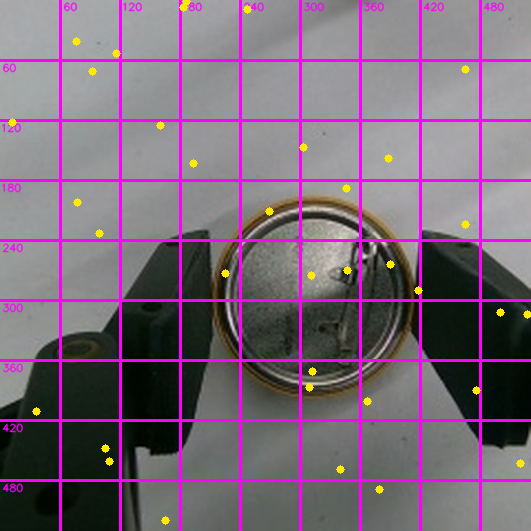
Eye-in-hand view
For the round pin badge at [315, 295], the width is 42 mm.
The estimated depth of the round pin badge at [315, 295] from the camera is 104 mm.
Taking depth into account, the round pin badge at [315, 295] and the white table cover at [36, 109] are 89 mm apart.
